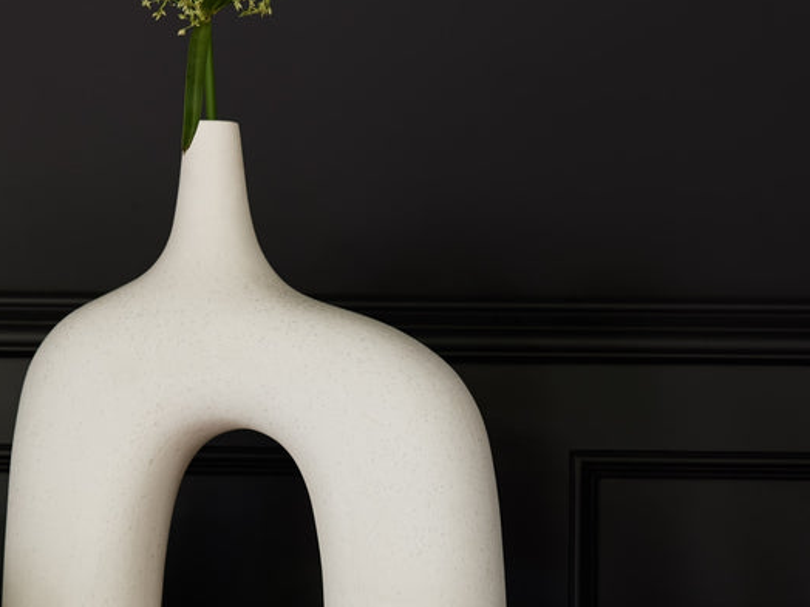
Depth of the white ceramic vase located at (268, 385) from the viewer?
1.37 m.
